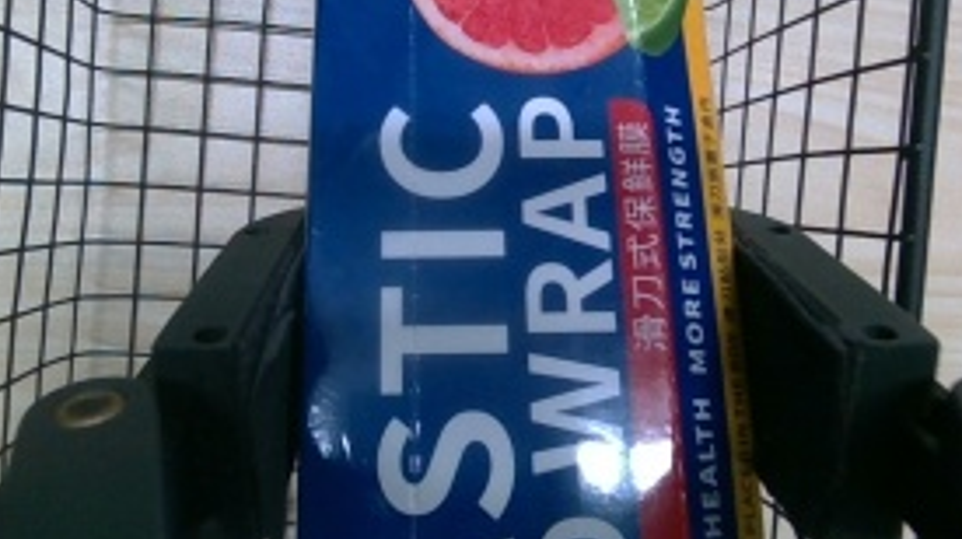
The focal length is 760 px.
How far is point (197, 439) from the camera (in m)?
0.068
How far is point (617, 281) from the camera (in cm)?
7.6
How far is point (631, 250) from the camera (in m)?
0.077
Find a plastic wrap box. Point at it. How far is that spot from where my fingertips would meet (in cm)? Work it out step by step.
Where the fingertips would meet: pixel (502, 267), depth: about 11.4 cm
Plastic wrap box: pixel (508, 232), depth: about 7.7 cm
Ahead = object depth - fingertip depth = 7.7 - 11.4 = -3.7 cm
Right of the fingertips: about -0.2 cm
Down from the fingertips: about -0.6 cm
Total distance = sqrt(ahead^2 + right^2 + down^2) = sqrt((-3.7)^2 + (-0.2)^2 + (-0.6)^2) = 3.8 cm
